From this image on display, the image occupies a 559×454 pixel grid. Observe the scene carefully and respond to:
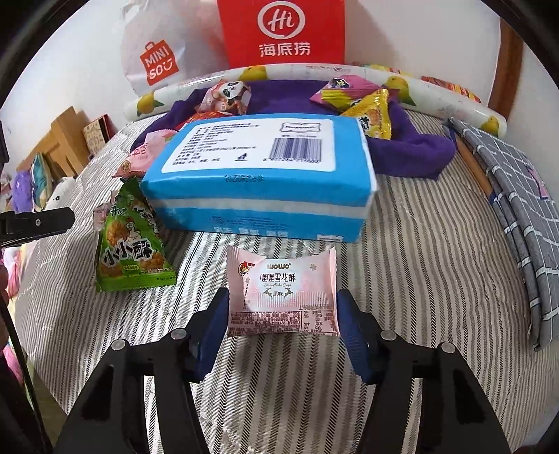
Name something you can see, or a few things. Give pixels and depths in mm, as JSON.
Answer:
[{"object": "green packet", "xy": [131, 244], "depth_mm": 123}, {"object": "pink snow-crisp packet", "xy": [282, 292], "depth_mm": 114}, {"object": "striped quilt", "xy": [419, 279], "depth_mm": 130}, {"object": "blue tissue pack", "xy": [259, 174], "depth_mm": 113}, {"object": "purple towel", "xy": [412, 149], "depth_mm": 162}]

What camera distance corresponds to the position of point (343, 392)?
0.096 m

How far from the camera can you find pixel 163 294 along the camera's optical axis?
0.136m

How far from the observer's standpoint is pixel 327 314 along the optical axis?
11.1 cm

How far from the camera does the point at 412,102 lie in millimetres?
276

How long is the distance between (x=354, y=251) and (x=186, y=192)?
0.122 metres

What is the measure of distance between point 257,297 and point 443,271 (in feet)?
0.458

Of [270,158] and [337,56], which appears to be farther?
[337,56]

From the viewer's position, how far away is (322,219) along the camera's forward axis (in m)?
0.132

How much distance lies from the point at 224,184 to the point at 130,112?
0.466 metres

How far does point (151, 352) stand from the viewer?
64 millimetres

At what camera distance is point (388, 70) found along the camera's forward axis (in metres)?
0.310

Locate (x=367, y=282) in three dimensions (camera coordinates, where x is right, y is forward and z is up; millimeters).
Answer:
(56, 133, -30)

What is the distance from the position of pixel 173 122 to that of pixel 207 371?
1.021 feet

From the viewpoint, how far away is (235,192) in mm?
123

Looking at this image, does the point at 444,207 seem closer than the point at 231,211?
No

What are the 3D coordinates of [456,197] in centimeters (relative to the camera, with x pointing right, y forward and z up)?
(18.7, 17.4, 4.3)
